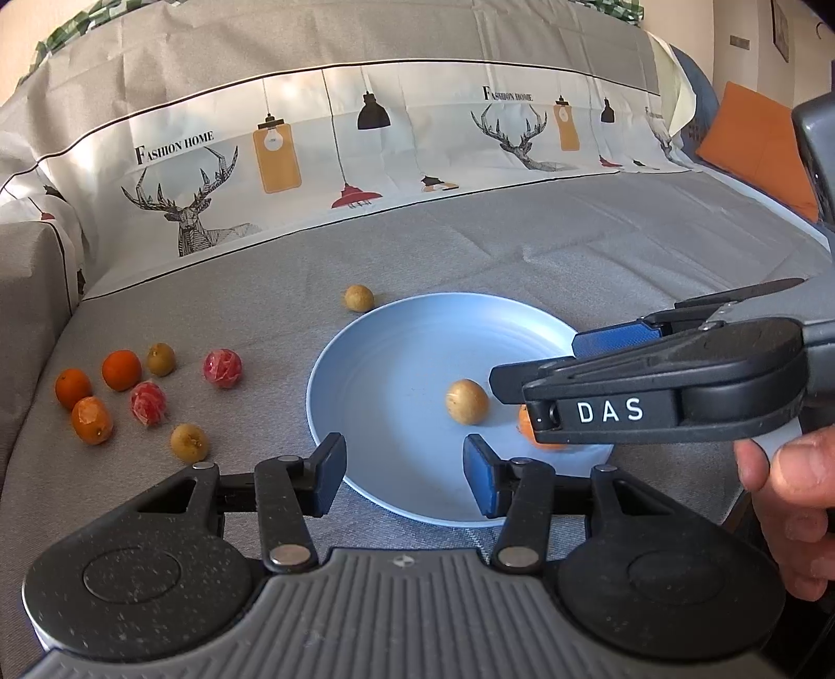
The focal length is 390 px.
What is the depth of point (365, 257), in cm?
42.0
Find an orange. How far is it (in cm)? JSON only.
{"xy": [120, 369], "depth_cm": 26.5}
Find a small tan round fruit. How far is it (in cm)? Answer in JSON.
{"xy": [468, 404], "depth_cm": 23.4}
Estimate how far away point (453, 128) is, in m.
0.614
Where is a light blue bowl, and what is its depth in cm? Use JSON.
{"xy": [378, 383], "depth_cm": 27.0}
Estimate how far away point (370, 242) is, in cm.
44.8
